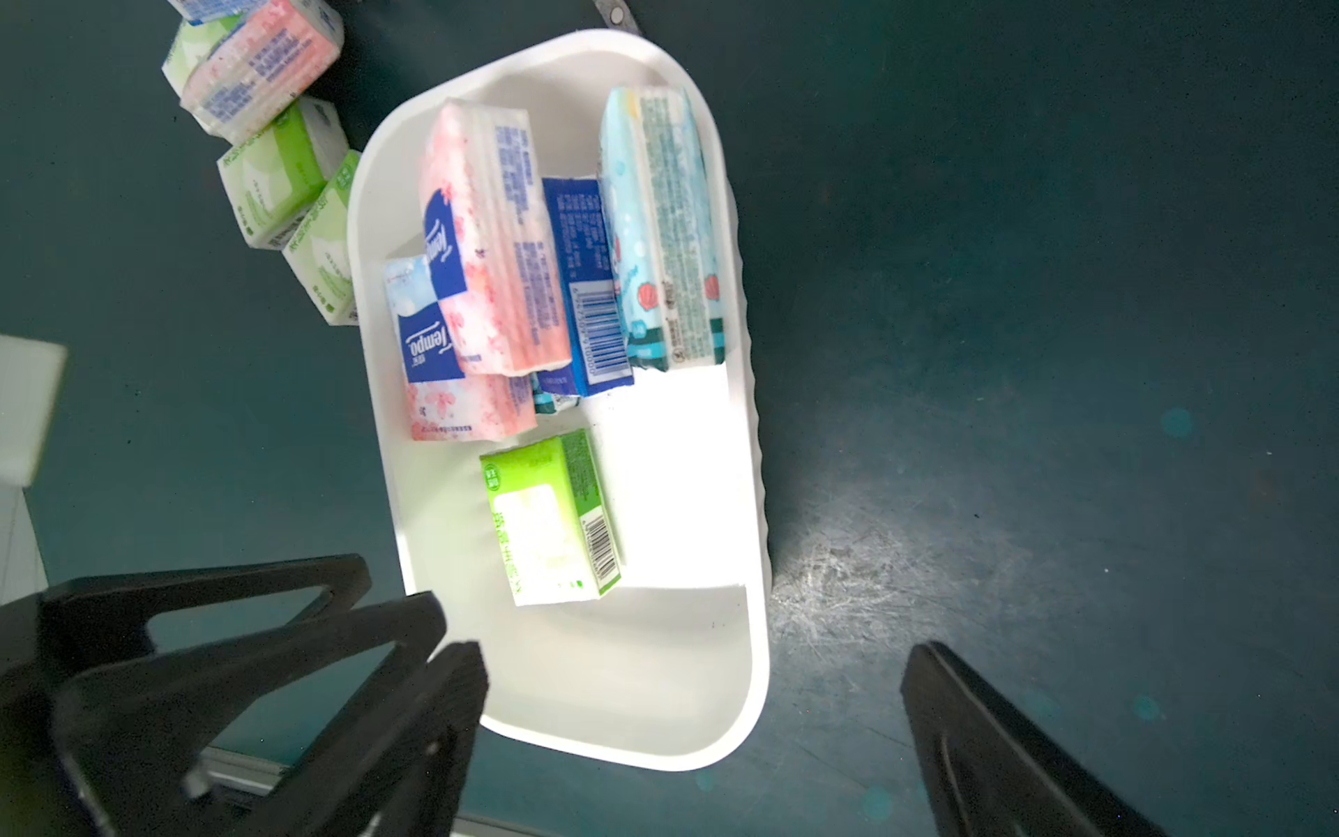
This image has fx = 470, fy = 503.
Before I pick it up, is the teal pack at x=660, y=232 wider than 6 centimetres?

No

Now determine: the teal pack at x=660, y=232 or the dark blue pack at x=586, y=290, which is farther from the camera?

The dark blue pack

